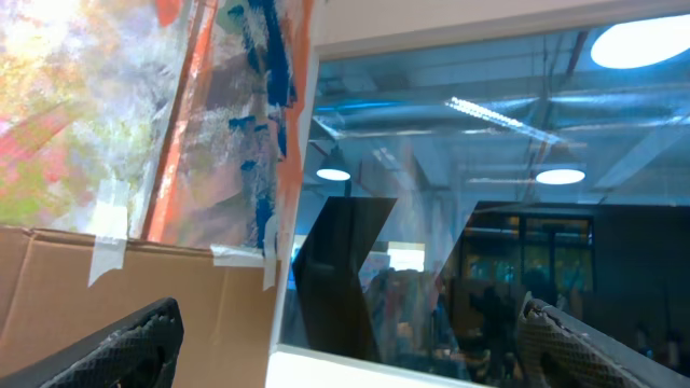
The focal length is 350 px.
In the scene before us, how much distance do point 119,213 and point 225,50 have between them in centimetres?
41.4

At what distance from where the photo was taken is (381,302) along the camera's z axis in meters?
0.899

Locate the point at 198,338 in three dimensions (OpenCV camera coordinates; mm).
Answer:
(-303, 294, 708)

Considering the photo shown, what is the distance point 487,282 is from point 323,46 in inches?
33.22

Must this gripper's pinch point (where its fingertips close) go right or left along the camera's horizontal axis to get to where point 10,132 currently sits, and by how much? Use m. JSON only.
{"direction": "left", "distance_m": 0.424}

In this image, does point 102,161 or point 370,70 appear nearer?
point 102,161

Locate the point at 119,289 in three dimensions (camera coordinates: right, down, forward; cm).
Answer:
(-37.1, 15.4, 56.3)

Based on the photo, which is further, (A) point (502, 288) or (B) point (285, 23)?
(B) point (285, 23)

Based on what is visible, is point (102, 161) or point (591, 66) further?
point (591, 66)

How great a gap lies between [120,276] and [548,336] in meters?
0.646

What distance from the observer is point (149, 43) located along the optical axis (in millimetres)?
598

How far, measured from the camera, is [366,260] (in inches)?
36.85

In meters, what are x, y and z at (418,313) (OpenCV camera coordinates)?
(0.175, 0.292, 0.861)

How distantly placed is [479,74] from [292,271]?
2.454 feet

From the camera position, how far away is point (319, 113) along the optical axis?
109.2 centimetres

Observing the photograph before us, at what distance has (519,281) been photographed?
79.8 cm

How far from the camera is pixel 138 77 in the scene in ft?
1.916

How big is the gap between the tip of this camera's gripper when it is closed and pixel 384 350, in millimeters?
861

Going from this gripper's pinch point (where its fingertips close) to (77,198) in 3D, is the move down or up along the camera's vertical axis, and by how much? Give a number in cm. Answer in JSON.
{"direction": "up", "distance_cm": 2.7}

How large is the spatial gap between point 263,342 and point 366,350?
264mm

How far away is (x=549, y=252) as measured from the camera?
2.589 feet

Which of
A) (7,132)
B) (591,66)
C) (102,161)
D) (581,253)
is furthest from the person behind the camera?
(591,66)

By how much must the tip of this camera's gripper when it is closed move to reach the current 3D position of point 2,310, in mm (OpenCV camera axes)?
(-428, 111, 337)

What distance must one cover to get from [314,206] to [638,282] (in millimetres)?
783

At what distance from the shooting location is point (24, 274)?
0.451m

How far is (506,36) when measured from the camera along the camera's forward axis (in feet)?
3.063

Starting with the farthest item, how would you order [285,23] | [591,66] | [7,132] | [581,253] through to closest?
[285,23] > [591,66] > [581,253] > [7,132]
